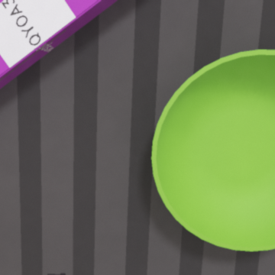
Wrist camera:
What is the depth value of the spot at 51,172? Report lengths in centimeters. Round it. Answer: 24
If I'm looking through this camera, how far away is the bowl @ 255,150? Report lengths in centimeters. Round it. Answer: 24
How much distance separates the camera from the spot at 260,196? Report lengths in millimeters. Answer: 239
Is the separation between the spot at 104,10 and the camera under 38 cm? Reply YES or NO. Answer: YES.
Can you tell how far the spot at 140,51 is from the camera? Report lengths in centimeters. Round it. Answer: 22
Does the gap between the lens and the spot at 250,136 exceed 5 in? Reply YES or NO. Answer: YES.
